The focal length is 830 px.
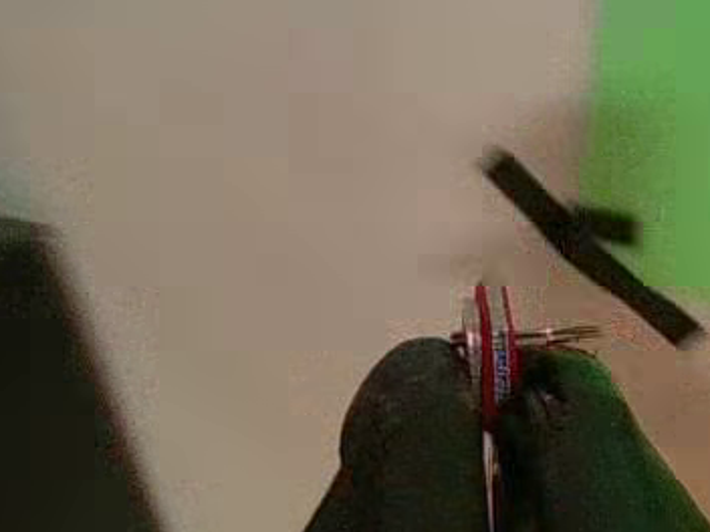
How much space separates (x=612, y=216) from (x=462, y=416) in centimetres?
28.7

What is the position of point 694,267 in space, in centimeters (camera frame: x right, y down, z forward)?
(14.7, 0.0, 34.5)

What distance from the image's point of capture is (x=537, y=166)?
347 millimetres

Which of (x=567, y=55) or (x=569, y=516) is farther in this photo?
(x=567, y=55)

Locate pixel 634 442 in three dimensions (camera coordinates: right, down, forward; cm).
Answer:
(2.5, 1.6, 7.2)

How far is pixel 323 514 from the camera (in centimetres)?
7.3

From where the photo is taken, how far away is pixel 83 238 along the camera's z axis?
481mm

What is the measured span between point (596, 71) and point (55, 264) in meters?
0.314

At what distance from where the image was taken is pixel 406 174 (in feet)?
1.229

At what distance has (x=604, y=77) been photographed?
0.315m

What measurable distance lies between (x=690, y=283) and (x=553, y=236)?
2.49 inches

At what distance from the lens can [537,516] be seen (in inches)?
2.63

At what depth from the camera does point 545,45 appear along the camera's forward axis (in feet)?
1.041

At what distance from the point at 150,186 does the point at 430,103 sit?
6.52 inches

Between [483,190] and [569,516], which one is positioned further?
[483,190]

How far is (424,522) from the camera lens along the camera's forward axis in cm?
6.4

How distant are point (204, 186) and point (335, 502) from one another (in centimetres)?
36.6

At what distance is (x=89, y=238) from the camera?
18.87 inches

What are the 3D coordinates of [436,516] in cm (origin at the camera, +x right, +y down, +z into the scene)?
(0.7, 2.0, 6.5)

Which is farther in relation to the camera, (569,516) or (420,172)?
(420,172)
